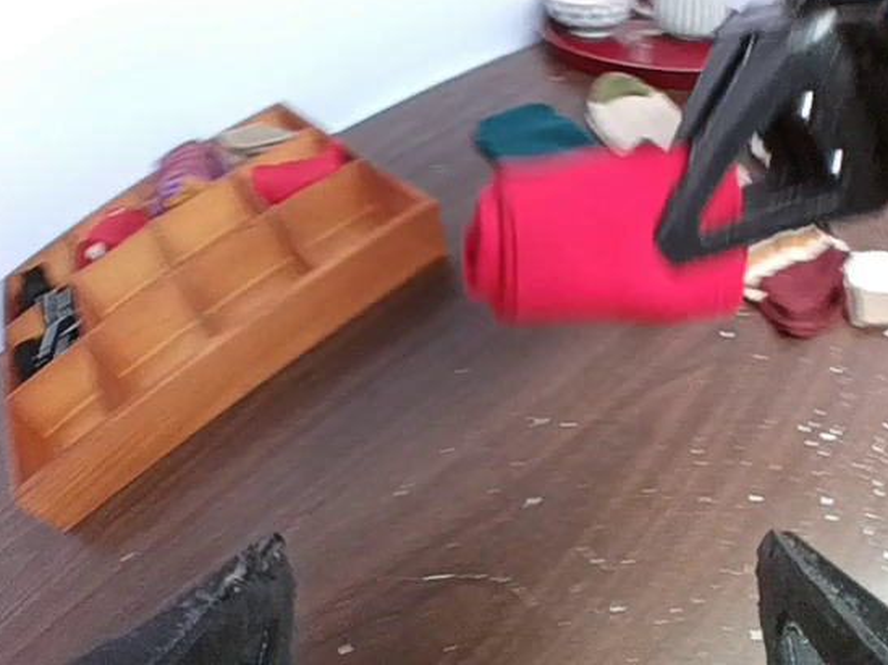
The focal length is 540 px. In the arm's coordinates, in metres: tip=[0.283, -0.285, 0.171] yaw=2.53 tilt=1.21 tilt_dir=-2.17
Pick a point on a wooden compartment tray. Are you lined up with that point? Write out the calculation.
Wooden compartment tray: at (235, 283)
Where the gripper would land, going straight down: (548, 657)
Gap right in the image ≈ -0.226 m
Gap up in the image ≈ 0.231 m
Image right, in the arm's axes = (cos(yaw), sin(yaw)) = (cos(2.53), sin(2.53)) = (-0.819, 0.574)
Image up, in the arm's axes = (-sin(yaw), cos(yaw)) = (-0.574, -0.819)
Move = gap right * image right + gap up * image up = -0.226 * (-0.819, 0.574) + 0.231 * (-0.574, -0.819) = (0.052, -0.319) m
New position = tip + move = (0.283, -0.285) + (0.052, -0.319) = (0.335, -0.604) m
Length of the move = sqrt(0.052^2 + (-0.319)^2) = 0.323 m
Lined up (within 0.02 m)? 0.323 >= 0.02, so no
